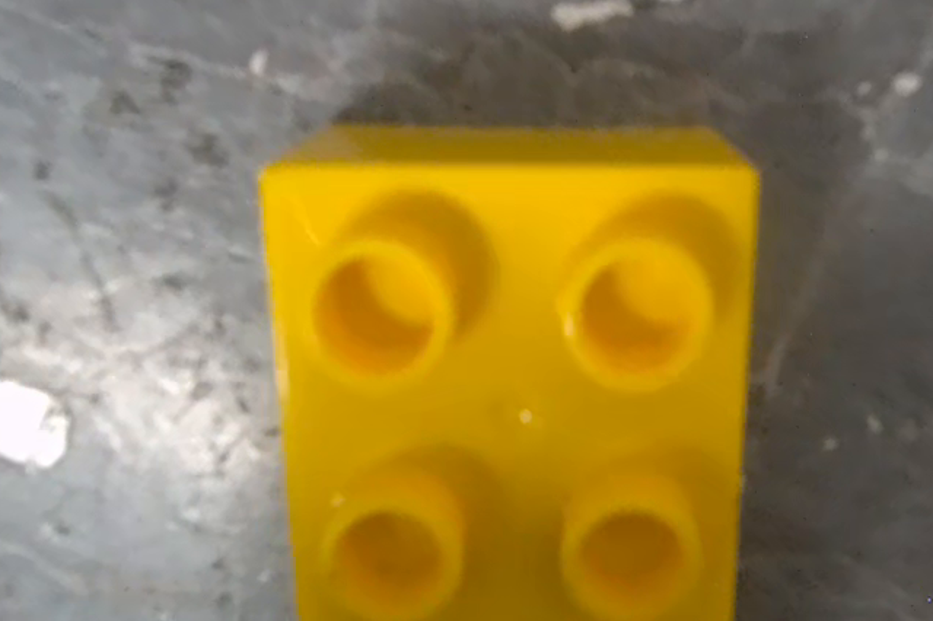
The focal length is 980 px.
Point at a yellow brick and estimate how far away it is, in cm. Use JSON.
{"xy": [513, 277], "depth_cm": 6.4}
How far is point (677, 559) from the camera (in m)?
0.069
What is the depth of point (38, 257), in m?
0.082
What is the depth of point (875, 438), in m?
0.089
